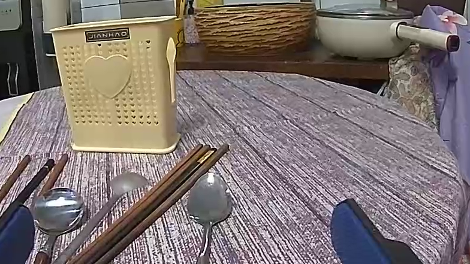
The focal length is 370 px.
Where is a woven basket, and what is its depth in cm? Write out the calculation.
Pixel: (247, 29)
Edges: (255, 4), (256, 53)
Size in the image = sqrt((256 - 255)^2 + (53 - 4)^2) = 49 px
Real size: about 13.4 cm
Depth = focal length * real size / size in the image = 370 * 13.4 / 49 = 101.2 cm
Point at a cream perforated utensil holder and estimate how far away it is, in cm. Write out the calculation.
Pixel: (118, 75)
Edges: (62, 87), (175, 84)
Size in the image = sqrt((175 - 62)^2 + (87 - 84)^2) = 113 px
Real size: about 13.5 cm
Depth = focal length * real size / size in the image = 370 * 13.5 / 113 = 44.2 cm
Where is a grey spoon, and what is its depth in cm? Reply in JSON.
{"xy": [208, 204], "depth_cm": 29.2}
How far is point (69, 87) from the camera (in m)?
0.426
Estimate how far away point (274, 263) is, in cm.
22.8
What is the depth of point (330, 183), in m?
0.324
